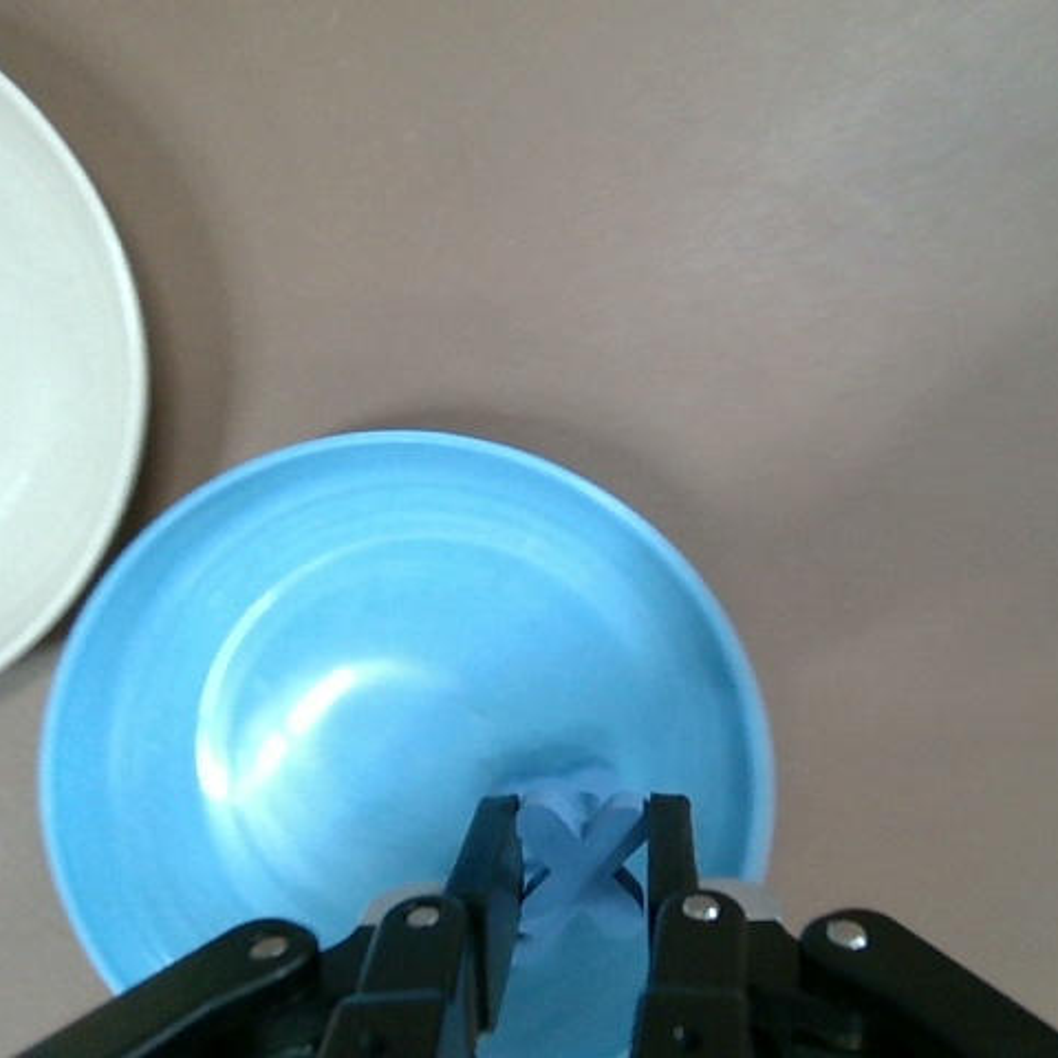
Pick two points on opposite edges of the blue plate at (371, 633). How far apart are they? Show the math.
Actual size: about 18.7 cm
Edges: (42, 744), (729, 626)
Apparent size = sqrt((729 - 42)^2 + (744 - 626)^2) = 697 px
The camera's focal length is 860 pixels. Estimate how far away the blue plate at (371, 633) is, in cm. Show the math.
Distance = focal length * actual size / apparent size = 860 * 18.7 / 697 = 23.1 cm
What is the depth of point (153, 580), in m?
0.233
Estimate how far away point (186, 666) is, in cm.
24.6
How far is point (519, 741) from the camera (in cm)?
25.3
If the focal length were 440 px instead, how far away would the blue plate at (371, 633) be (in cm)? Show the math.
Distance = focal length * actual size / apparent size = 440 * 18.7 / 697 = 11.8 cm
